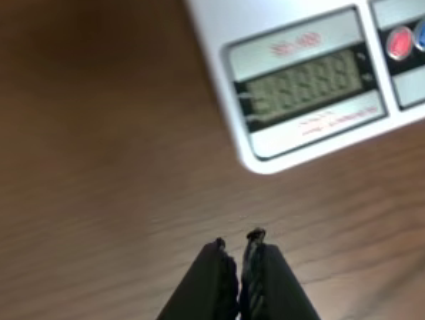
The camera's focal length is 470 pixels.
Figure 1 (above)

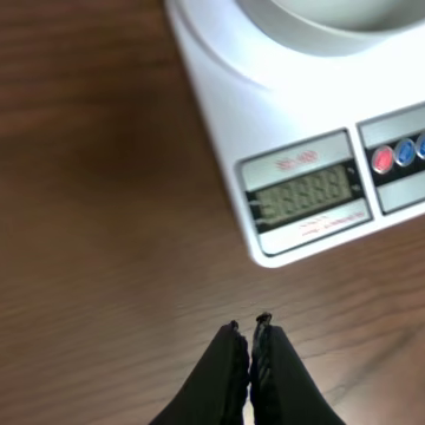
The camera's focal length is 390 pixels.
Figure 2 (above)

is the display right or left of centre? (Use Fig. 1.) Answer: right
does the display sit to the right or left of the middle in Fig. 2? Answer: right
